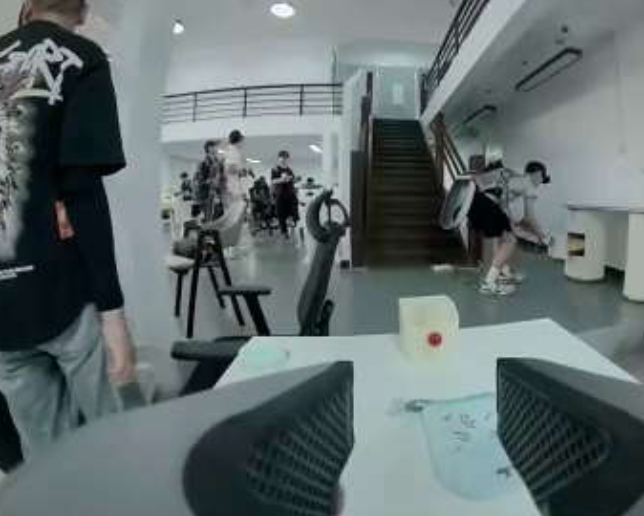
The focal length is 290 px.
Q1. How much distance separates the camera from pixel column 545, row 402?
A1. Approximately 0.06 meters

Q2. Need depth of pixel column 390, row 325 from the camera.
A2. Approximately 1.84 meters

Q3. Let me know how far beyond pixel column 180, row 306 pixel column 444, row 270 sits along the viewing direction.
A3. Approximately 0.72 meters

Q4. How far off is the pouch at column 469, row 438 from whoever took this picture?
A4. Approximately 0.34 meters

